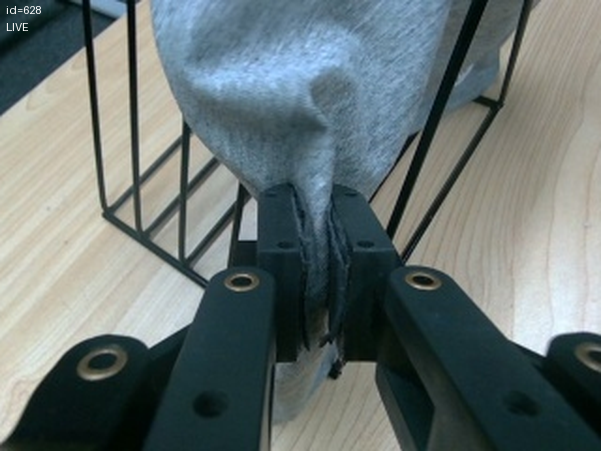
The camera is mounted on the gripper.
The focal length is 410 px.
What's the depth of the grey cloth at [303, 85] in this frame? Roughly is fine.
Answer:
~12 cm
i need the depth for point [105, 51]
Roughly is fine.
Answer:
~32 cm
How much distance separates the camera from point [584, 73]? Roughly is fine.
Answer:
~27 cm
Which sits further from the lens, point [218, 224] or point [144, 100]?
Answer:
point [144, 100]
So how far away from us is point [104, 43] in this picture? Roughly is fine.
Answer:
~32 cm
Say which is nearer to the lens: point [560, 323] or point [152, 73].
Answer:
point [560, 323]
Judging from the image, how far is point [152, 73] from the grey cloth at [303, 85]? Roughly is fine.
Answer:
~22 cm
